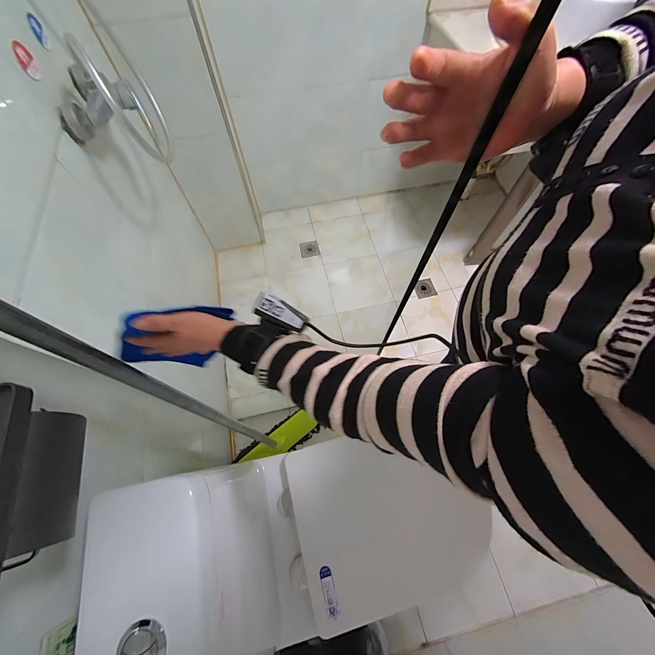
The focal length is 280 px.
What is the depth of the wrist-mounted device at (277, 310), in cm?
35.6
